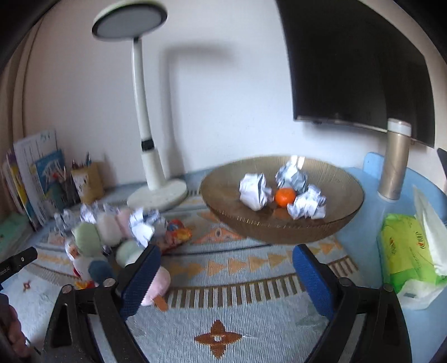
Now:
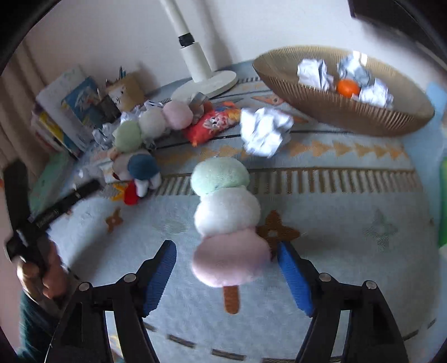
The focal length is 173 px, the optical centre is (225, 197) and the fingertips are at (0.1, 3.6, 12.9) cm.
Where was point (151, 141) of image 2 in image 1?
[109, 247]
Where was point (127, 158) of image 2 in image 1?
[88, 261]
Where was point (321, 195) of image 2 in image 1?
[258, 303]
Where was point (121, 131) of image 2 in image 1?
[82, 232]
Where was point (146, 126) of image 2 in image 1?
[105, 232]
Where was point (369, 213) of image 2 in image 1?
[303, 309]
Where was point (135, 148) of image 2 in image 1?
[94, 253]
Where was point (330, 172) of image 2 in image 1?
[265, 283]
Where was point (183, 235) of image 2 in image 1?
[142, 338]
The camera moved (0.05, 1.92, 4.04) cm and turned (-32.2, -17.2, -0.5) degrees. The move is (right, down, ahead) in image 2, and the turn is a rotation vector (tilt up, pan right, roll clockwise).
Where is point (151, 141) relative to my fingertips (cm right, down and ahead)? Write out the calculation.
In image 1: (109, 247)
Lens distortion: too large to triangulate
Estimated depth: about 21.1 cm
Right of the camera: about -10.0 cm
Down from the camera: about -7.5 cm
Offset = (right, down, depth) - fingertips = (-10.0, -7.5, 21.1) - (0.1, 3.6, 12.9) = (-10.1, -11.1, 8.2) cm
Is that point where the fingertips would close? no
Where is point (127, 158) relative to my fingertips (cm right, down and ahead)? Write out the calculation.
In image 1: (88, 261)
Lens distortion: too large to triangulate
Estimated depth: about 18.7 cm
Right of the camera: about -12.2 cm
Down from the camera: about -4.8 cm
Offset = (right, down, depth) - fingertips = (-12.2, -4.8, 18.7) - (0.1, 3.6, 12.9) = (-12.3, -8.4, 5.8) cm
Is that point where the fingertips would close? no
